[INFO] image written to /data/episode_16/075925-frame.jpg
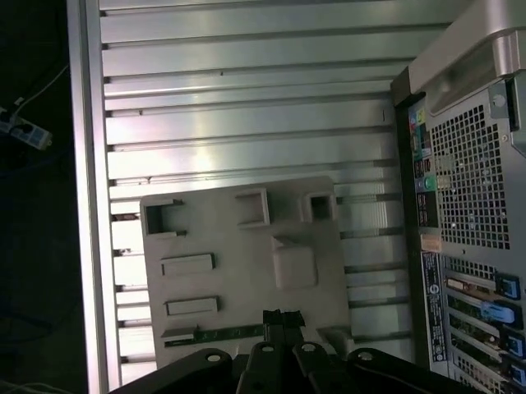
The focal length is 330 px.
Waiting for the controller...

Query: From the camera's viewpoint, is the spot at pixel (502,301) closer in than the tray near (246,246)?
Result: Yes
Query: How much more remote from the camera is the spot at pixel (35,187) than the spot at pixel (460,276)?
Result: Approx. 33.1 inches
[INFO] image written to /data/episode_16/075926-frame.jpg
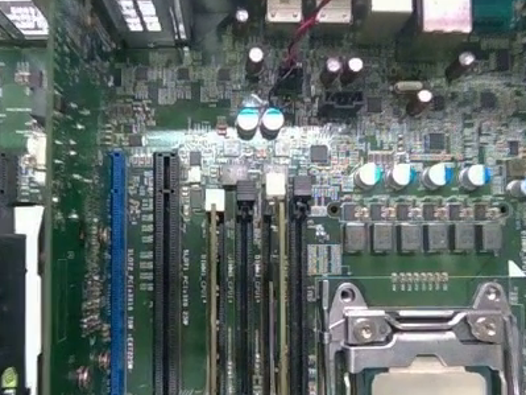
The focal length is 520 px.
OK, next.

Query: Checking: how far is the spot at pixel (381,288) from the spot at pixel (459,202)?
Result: Approx. 1.8 inches
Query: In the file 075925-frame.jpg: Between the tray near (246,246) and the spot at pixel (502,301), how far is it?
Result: Approx. 9.1 inches
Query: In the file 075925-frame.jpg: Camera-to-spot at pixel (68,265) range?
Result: Approx. 45.3 inches
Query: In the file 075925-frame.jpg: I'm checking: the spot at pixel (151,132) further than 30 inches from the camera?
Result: No
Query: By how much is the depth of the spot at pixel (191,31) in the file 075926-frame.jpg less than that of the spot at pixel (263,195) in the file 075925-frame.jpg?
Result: 4.8 inches
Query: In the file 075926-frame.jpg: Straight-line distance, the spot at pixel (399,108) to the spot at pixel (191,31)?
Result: Approx. 3.4 inches
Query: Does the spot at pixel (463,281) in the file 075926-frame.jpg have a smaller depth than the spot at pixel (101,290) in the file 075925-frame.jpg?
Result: Yes
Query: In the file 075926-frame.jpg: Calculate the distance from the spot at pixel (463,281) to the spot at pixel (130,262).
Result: Approx. 5.0 inches
